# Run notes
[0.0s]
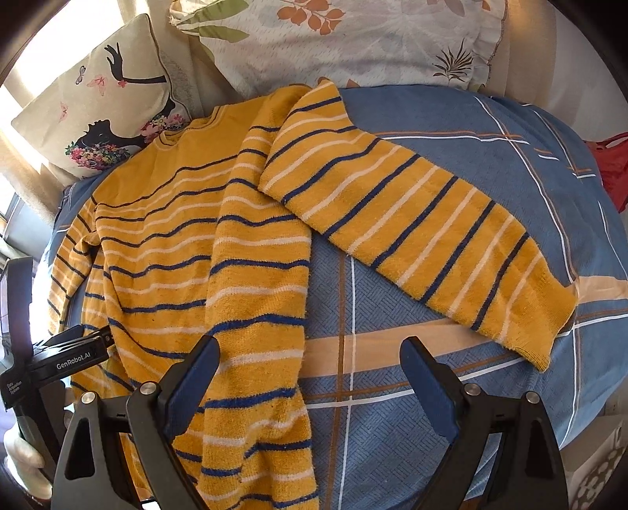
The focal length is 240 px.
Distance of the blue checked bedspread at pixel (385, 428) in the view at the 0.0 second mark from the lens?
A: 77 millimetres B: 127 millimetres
B
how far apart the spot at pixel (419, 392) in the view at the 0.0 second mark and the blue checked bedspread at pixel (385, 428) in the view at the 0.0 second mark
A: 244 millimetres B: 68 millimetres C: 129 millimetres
B
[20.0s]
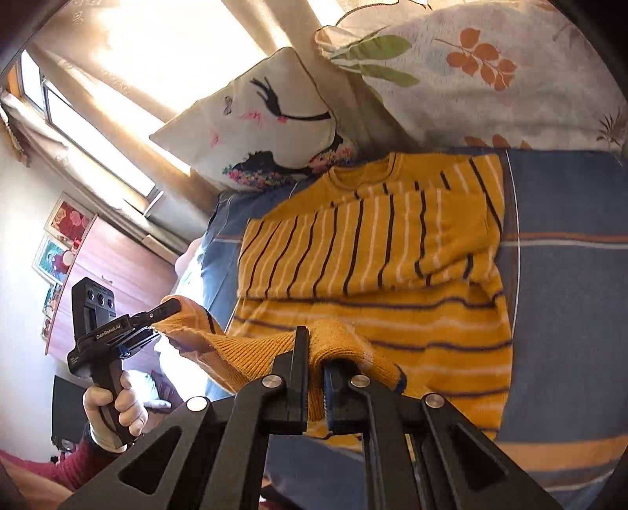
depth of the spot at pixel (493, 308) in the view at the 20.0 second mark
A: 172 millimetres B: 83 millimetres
A
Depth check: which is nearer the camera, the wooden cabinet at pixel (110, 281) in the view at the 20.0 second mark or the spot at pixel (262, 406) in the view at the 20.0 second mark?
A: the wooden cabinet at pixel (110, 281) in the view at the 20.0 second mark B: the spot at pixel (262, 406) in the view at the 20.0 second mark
B
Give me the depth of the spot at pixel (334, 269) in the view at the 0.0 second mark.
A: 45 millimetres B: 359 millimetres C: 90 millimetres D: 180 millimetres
D
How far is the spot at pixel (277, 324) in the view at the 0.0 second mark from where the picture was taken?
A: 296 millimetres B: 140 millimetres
B
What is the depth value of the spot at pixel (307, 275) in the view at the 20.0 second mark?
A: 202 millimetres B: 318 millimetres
B
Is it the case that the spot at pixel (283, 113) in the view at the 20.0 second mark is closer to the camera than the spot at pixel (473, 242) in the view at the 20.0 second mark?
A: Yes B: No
B
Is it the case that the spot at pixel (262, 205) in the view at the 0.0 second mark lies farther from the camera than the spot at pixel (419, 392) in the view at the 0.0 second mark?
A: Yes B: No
A
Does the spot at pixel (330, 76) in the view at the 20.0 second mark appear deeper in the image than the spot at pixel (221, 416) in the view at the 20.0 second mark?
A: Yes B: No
A
